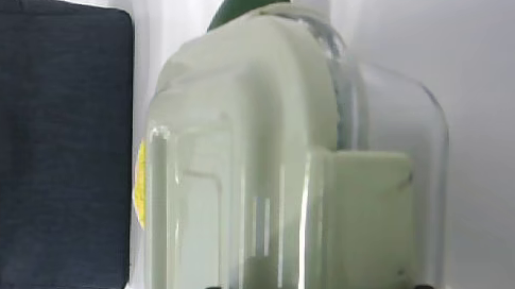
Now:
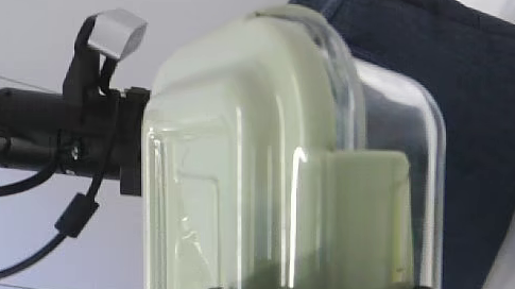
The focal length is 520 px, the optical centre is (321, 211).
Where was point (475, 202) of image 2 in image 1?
[56, 171]
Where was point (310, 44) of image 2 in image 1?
moved
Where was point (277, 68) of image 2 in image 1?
moved
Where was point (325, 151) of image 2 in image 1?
moved
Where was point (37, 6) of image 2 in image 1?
out of view
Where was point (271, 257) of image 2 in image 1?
moved
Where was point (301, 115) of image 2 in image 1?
moved
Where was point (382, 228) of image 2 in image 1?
moved
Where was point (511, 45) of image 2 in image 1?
[53, 22]
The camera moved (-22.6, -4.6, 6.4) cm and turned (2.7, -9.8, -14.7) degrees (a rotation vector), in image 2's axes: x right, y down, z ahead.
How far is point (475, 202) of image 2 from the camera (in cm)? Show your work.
Same point in image 1: (56, 171)
Lens distortion: small
Without the rotation = (56, 171) rotated by (-2.7, 9.8, 14.7) degrees = (174, 147)
Disparity in x = 174 - 475 = -301 px
Pixels from centre = 174 - 321 = -147 px
Depth = (focal length × move right - pixels from centre × move ahead) / disparity = (520 × (-22.6) - (-147) × 6.4) / (-301) = (-11752 - (-940.8)) / (-301) = -10811.2 / (-301) = 35.9 cm
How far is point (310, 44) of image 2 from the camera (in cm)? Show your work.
Same point in image 1: it moved, so can't triangulate
Depth by eye ≈ 10.1 cm
